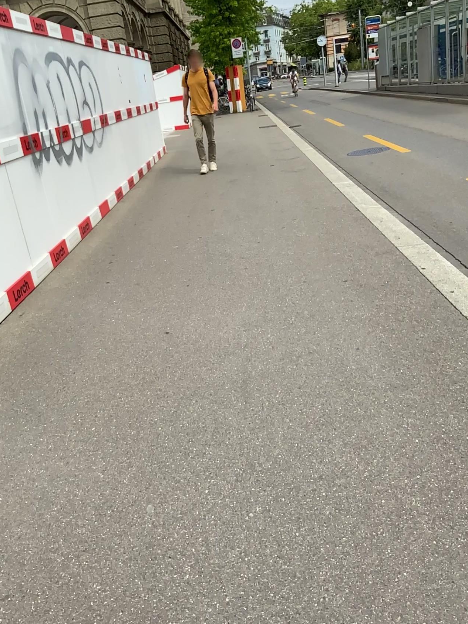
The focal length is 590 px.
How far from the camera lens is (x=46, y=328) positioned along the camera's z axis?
151 inches

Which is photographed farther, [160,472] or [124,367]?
[124,367]

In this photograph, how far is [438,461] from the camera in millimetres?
2166

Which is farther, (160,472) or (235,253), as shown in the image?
(235,253)

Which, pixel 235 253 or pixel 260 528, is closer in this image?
pixel 260 528

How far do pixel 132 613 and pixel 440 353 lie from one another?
1.92 m

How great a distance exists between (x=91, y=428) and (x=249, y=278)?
1.98 metres

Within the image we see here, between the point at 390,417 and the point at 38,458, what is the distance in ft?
4.81

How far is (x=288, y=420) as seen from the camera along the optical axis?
2535 mm

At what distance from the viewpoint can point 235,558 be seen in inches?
72.3

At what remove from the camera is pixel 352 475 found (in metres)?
2.15

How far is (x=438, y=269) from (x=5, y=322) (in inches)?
118

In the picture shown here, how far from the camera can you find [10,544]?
6.58 ft

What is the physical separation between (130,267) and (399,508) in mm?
3366

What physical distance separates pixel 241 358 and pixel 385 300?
3.60 ft

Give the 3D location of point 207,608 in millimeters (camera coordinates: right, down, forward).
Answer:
(-74, 831, 1683)

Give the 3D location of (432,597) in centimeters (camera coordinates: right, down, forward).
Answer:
(54, 78, 164)

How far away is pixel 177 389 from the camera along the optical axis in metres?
2.88

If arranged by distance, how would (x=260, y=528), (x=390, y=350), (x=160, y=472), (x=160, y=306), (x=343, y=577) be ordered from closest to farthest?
(x=343, y=577) < (x=260, y=528) < (x=160, y=472) < (x=390, y=350) < (x=160, y=306)

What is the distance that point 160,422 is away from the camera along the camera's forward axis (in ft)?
8.58

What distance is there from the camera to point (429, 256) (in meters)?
4.38

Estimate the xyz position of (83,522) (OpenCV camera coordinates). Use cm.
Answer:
(-52, 73, 206)

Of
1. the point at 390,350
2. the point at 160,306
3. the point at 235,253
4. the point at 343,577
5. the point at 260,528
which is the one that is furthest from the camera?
the point at 235,253
